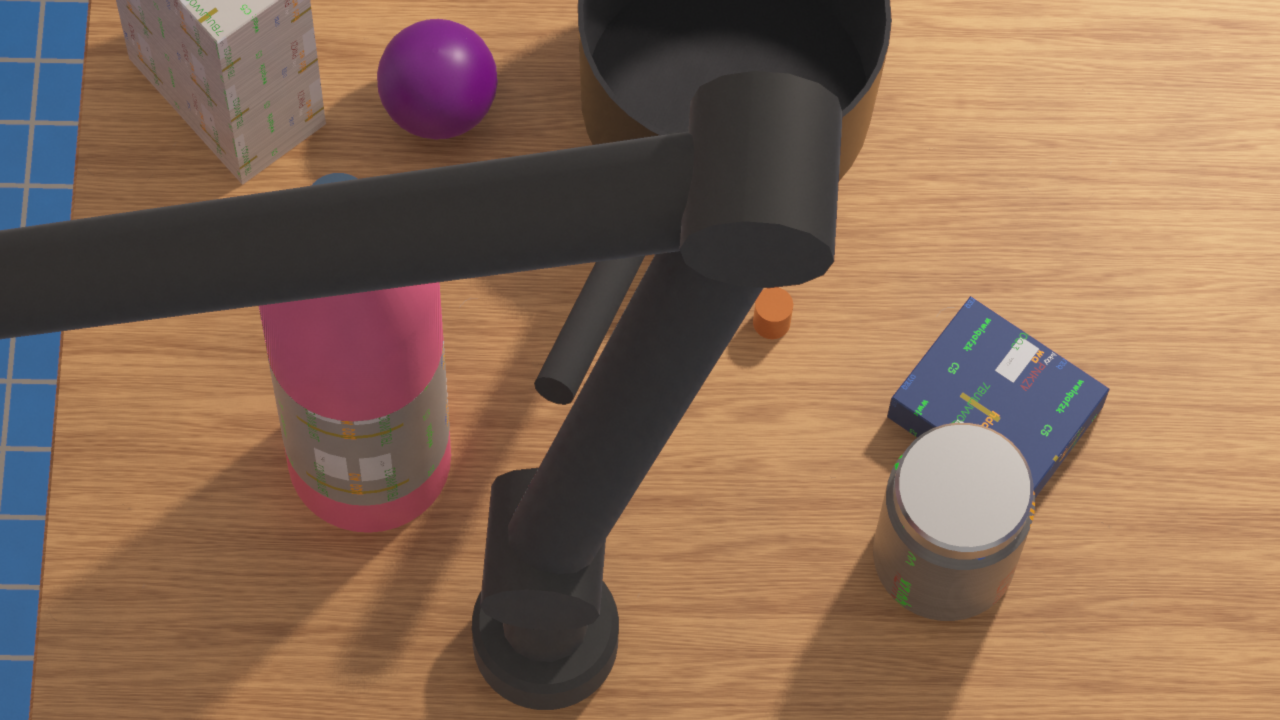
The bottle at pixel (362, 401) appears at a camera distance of 1.72 m.
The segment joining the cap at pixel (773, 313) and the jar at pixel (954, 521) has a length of 0.19 m.
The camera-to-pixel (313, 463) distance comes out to 1.81 m.
